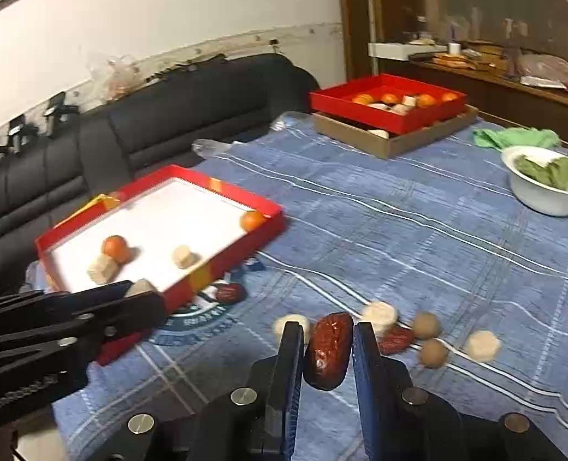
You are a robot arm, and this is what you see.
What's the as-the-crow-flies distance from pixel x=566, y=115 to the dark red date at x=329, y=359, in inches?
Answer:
35.0 in
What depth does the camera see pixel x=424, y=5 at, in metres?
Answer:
1.117 m
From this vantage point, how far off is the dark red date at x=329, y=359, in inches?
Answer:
4.2 in
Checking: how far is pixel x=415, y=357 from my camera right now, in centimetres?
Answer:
22.9 cm
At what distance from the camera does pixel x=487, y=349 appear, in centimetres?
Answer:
20.7 cm
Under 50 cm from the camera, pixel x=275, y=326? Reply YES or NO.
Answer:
YES
